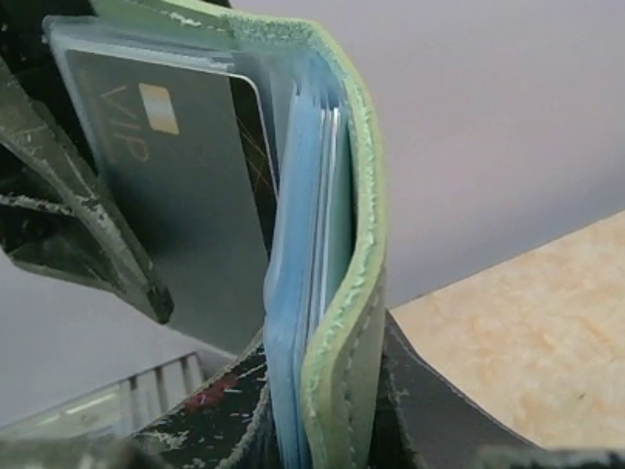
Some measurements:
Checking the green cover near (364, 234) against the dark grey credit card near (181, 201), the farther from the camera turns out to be the dark grey credit card.
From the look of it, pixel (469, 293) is 756 millimeters from the camera.
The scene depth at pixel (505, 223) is 826 millimeters.
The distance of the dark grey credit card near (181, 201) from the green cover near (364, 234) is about 76 millimeters.
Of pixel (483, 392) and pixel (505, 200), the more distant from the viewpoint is pixel (505, 200).
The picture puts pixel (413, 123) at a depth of 722 millimeters.
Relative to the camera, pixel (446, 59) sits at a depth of 696 millimeters.
